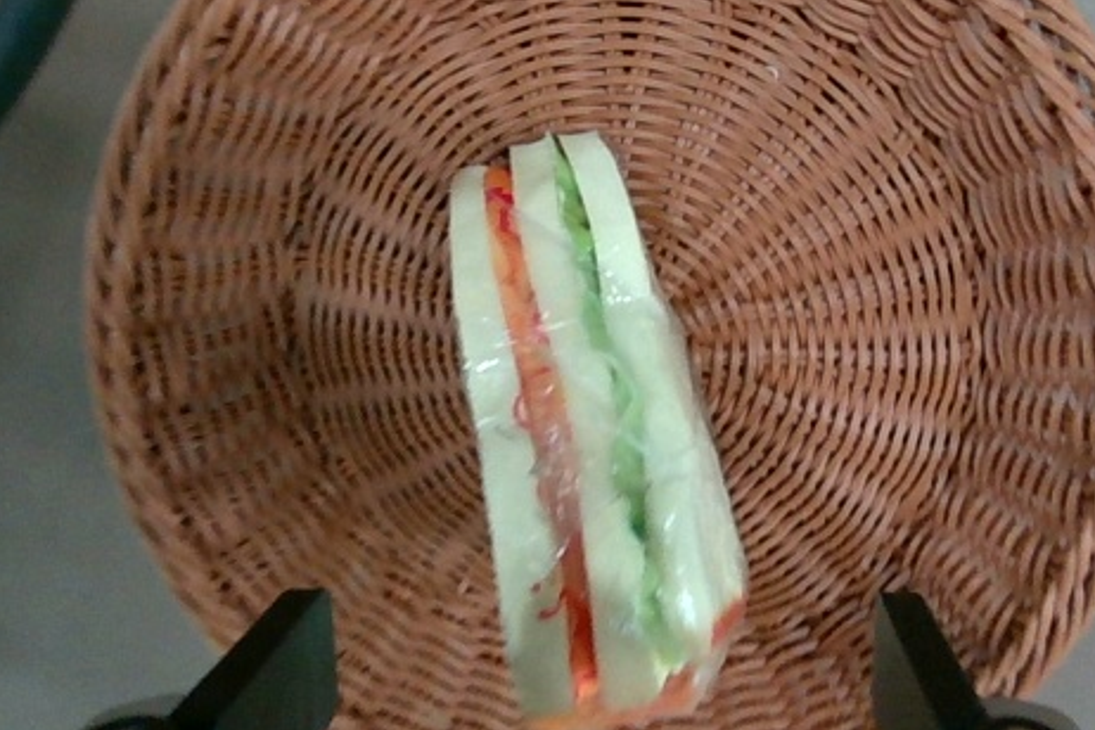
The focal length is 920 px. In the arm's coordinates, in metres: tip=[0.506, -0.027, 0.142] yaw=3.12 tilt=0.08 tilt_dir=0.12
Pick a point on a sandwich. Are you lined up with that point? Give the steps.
Sandwich: pixel (596, 437)
Going straight down, the gripper lands at: (632, 537)
Offset right in the picture ~ -0.009 m
Offset up in the picture ~ 0.017 m
Picture right, in the arm's axes = (cos(yaw), sin(yaw)) = (cos(3.12), sin(3.12)) = (-1.000, 0.022)
Picture up, in the arm's axes = (-sin(yaw), cos(yaw)) = (-0.022, -1.000)
Move = offset right * picture right + offset up * picture up = -0.009 * (-1.000, 0.022) + 0.017 * (-0.022, -1.000) = (0.009, -0.017) m
Goal = tip + move = (0.506, -0.027) + (0.009, -0.017) = (0.515, -0.044) m
Length of the move = sqrt(0.009**2 + (-0.017)**2) = 0.019 m
Lined up (within 0.02 m)? 0.019 < 0.02, so yes
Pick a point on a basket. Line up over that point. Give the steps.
Basket: pixel (958, 133)
Going straight down, the gripper lands at: (632, 537)
Offset right in the picture ~ 0.083 m
Offset up in the picture ~ 0.083 m
Picture right, in the arm's axes = (cos(yaw), sin(yaw)) = (cos(3.12), sin(3.12)) = (-1.000, 0.022)
Picture up, in the arm's axes = (-sin(yaw), cos(yaw)) = (-0.022, -1.000)
Move = offset right * picture right + offset up * picture up = 0.083 * (-1.000, 0.022) + 0.083 * (-0.022, -1.000) = (-0.085, -0.081) m
Goal = tip + move = (0.506, -0.027) + (-0.085, -0.081) = (0.421, -0.108) m
Length of the move = sqrt((-0.085)**2 + (-0.081)**2) = 0.117 m
Lined up to begin with (within 0.02 m)? 0.117 >= 0.02, so no
